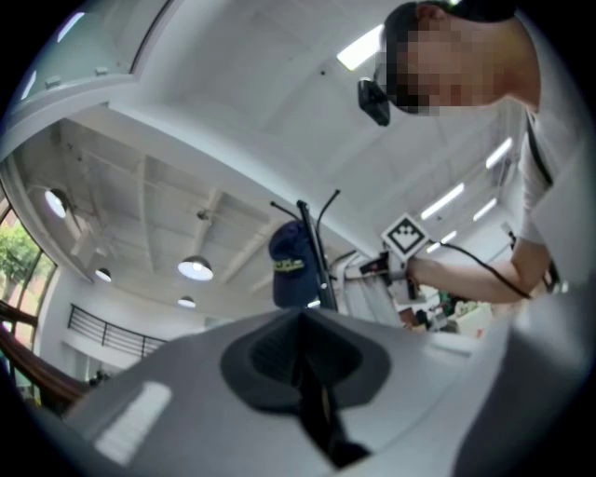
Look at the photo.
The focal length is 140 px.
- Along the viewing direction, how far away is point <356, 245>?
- 171.4 cm
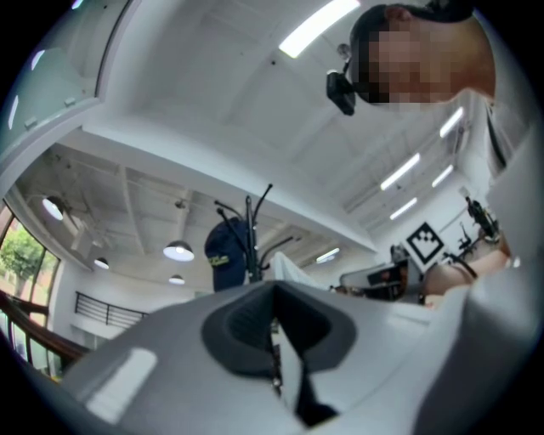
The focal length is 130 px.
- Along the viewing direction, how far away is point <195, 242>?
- 416.9 cm
